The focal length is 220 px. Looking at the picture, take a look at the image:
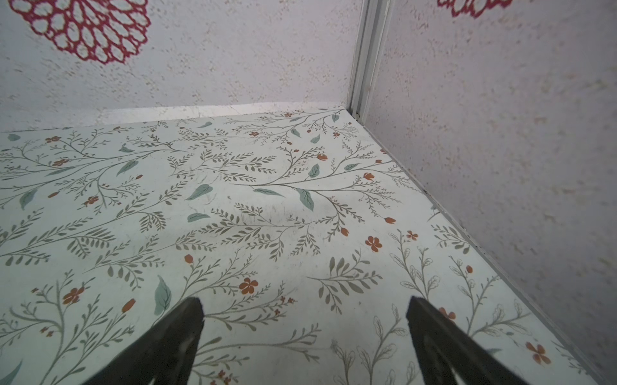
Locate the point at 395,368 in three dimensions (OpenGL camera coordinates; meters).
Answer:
(0.062, -0.119, -0.150)

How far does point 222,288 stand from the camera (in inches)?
7.23

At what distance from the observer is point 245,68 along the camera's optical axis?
415 mm

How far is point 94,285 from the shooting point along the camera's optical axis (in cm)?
18.0

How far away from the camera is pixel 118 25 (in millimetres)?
332

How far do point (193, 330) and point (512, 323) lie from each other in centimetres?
23.5

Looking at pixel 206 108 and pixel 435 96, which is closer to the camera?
pixel 435 96

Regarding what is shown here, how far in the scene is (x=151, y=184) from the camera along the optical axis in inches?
10.55

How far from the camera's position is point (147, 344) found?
6.7cm

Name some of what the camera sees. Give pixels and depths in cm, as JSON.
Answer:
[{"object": "worktop", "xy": [234, 200], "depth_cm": 25.8}]

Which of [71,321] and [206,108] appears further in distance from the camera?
[206,108]

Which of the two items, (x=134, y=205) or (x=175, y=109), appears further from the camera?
(x=175, y=109)

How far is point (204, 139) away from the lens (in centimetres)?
34.6

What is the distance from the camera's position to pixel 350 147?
352 mm

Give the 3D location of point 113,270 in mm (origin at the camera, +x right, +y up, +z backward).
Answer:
(-170, -69, -190)

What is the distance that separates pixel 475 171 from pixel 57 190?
0.514m

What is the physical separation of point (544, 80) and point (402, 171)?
0.517 ft

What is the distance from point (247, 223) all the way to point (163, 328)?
0.161 metres
